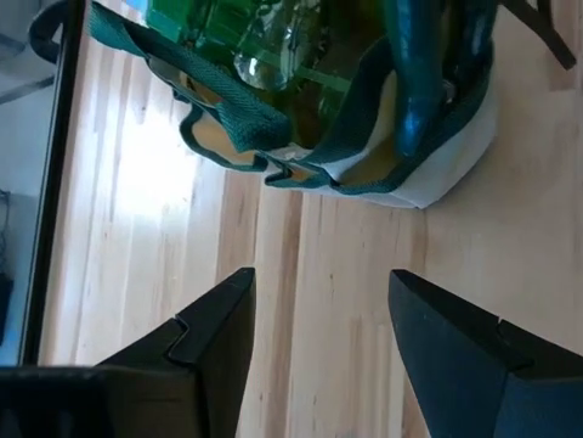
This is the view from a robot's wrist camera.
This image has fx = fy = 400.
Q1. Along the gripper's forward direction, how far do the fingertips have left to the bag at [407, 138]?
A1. About 2in

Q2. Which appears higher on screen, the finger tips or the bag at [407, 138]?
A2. The bag at [407, 138]

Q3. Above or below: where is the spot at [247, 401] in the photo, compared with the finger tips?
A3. Below

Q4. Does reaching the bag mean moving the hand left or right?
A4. Right

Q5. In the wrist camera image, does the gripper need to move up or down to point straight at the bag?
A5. Up

